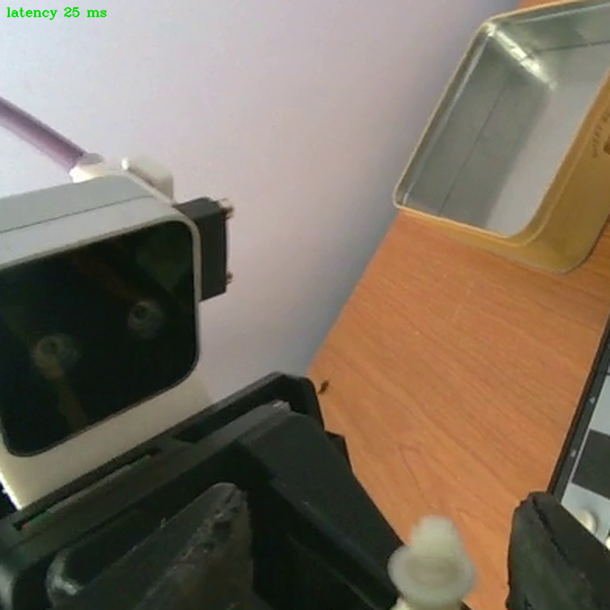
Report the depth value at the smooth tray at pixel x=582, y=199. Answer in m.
Estimated at 0.391 meters.
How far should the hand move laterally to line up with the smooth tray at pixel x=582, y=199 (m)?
My estimate is 0.125 meters to the right.
